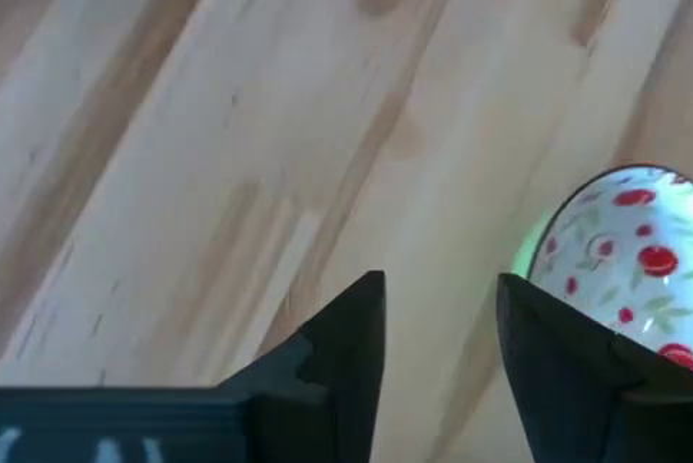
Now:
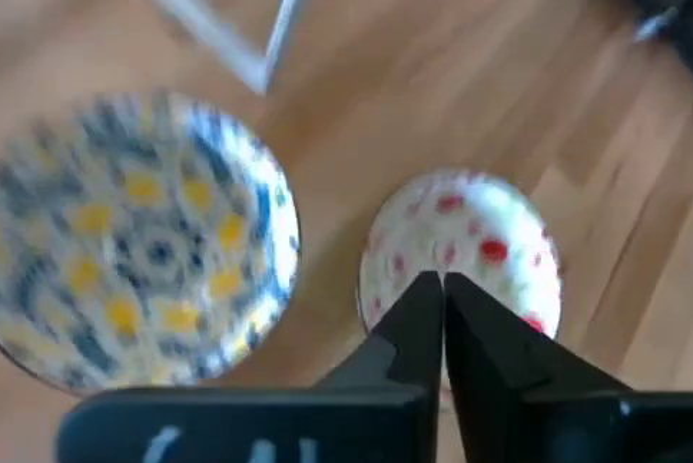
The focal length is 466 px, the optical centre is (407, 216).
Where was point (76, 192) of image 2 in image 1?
out of view
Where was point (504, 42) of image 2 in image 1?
out of view
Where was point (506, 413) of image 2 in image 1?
on the gripper
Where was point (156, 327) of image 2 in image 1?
out of view
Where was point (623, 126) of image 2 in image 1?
out of view
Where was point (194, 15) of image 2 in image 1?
out of view
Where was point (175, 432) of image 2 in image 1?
on the gripper
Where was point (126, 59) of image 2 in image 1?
out of view
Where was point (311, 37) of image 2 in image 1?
out of view
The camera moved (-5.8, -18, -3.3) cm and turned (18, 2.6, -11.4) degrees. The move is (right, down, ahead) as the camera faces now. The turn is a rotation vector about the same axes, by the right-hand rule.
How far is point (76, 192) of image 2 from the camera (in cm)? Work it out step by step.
In image 1: out of view, so can't triangulate
Depth by eye ≈ 19.8 cm
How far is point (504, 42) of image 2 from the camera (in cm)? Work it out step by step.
In image 1: out of view, so can't triangulate
Depth by eye ≈ 33.7 cm
